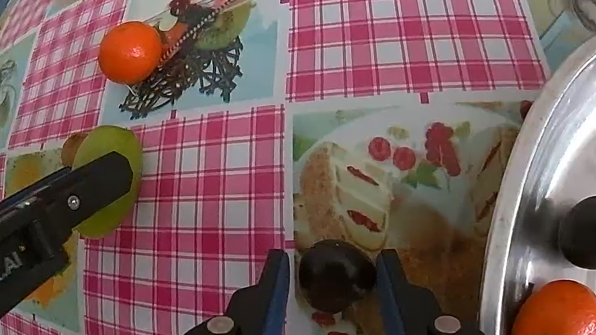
[request] the dark plum, width
[A] 42 mm
[B] 26 mm
[reply] [B]
[request] Depth reading at the dark plum?
[A] 115 mm
[B] 60 mm
[reply] [A]
